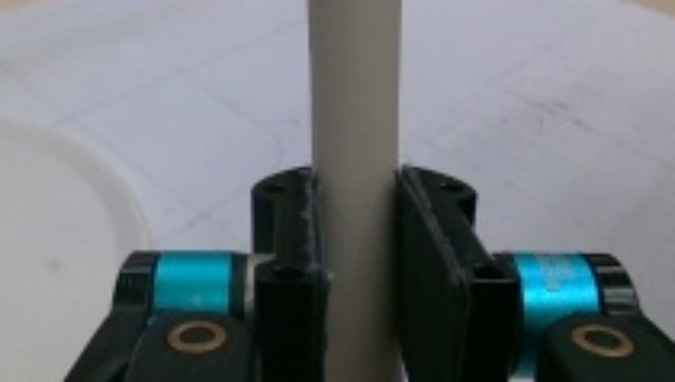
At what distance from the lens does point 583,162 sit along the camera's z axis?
36.2 centimetres

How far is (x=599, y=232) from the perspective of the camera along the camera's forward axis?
32.0cm

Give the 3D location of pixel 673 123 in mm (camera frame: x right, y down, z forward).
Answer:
(187, -38, 403)

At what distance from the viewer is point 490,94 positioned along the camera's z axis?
40.6 centimetres

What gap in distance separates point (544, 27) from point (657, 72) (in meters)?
0.079

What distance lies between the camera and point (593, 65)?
0.449 m

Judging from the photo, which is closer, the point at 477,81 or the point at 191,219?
the point at 191,219

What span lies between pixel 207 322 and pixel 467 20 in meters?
0.440

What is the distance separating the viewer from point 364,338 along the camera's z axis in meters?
0.097

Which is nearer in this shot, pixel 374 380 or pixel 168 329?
pixel 168 329

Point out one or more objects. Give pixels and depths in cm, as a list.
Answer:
- spatula [351,133]: 9.0 cm

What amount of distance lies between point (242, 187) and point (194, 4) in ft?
0.636

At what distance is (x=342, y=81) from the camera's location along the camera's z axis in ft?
0.296

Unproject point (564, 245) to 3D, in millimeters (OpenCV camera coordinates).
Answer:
(98, 24, 311)

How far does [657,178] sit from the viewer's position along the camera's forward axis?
360 millimetres

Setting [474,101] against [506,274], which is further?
[474,101]

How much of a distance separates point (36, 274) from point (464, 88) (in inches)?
10.16

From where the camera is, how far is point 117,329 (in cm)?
7.7
